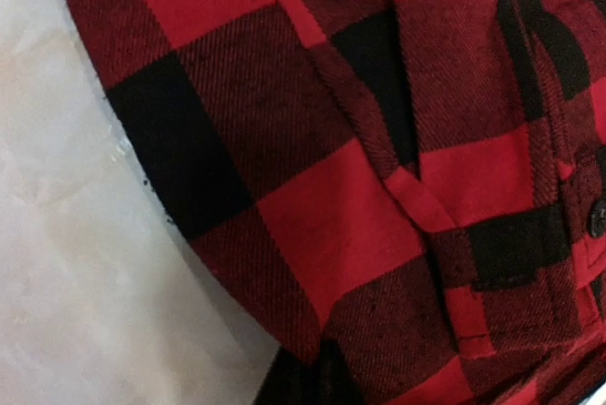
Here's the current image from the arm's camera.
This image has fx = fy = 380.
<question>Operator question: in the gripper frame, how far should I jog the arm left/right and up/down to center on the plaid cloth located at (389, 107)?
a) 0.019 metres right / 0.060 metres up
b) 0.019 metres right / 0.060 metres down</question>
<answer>a</answer>
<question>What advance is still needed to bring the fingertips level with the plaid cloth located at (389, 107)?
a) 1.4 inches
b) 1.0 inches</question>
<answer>b</answer>
